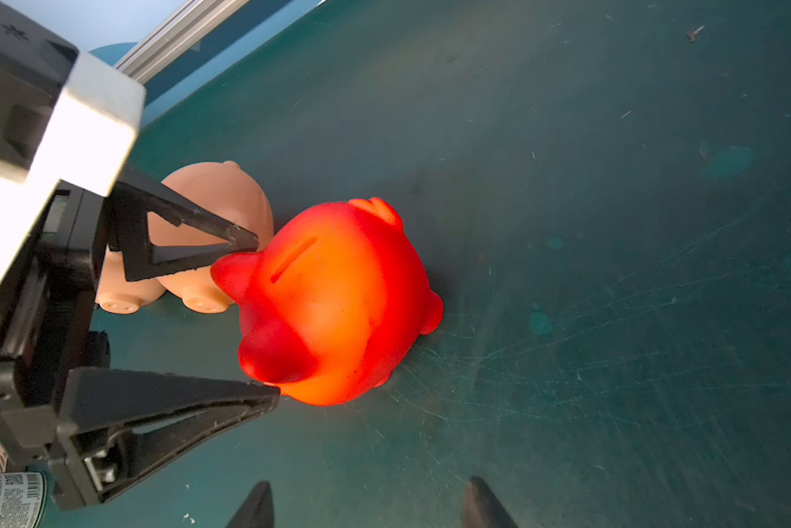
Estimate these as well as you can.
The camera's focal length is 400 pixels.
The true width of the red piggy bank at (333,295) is 106mm.
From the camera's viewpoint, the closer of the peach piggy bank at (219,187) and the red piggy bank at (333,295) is the red piggy bank.
